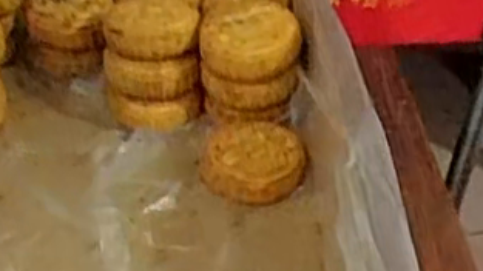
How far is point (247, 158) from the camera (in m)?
0.600
